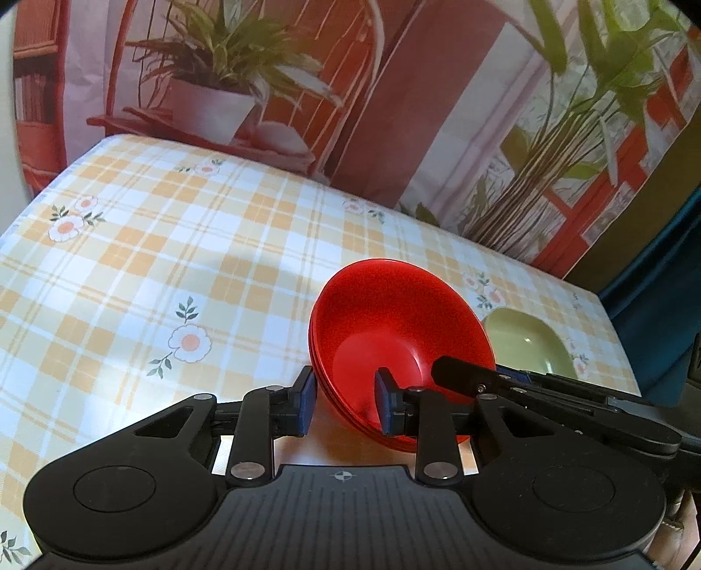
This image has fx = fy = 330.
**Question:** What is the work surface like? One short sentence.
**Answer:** It is a tabletop covered with a yellow and white checked cloth with flowers.

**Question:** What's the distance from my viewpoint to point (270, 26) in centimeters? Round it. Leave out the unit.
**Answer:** 33

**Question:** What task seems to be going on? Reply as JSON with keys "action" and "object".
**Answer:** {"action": "grasping or moving", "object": "red bowl"}

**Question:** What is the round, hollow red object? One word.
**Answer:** Bowl

